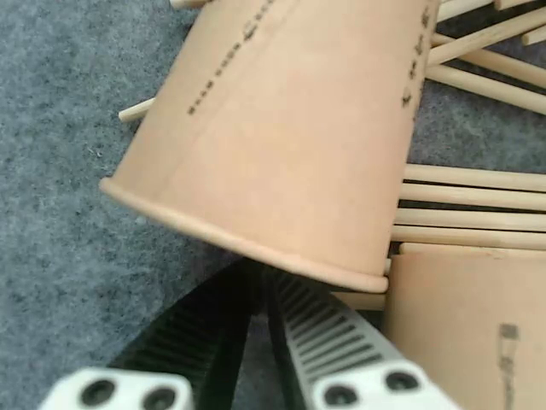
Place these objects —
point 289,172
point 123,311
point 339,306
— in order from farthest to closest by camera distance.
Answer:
point 123,311
point 339,306
point 289,172

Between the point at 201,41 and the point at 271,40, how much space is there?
0.018 meters

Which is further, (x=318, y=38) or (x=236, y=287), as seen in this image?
(x=236, y=287)

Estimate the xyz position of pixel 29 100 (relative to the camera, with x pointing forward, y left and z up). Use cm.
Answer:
(15.5, 9.8, 4.2)

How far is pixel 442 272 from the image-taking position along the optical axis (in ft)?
0.293

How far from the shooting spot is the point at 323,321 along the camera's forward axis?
9.1 centimetres

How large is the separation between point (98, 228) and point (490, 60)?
0.153 meters

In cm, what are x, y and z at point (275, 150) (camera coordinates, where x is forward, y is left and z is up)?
(7.1, 0.0, 1.0)

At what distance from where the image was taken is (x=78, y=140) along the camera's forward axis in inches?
5.93

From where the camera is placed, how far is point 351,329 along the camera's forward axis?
0.283ft

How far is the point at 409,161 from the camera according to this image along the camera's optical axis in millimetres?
137

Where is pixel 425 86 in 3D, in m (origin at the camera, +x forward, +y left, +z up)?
(0.139, -0.055, 0.042)

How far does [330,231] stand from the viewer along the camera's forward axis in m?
0.073

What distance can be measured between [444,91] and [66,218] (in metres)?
0.147

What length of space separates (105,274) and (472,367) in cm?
12.1

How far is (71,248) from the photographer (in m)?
0.146

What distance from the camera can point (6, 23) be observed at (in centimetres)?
16.1

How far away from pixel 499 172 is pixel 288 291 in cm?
8.2

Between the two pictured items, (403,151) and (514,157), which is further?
(514,157)

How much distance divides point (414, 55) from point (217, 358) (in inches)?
3.13

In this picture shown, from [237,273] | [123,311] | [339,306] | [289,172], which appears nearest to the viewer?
[289,172]

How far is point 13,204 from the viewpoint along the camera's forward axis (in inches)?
5.92
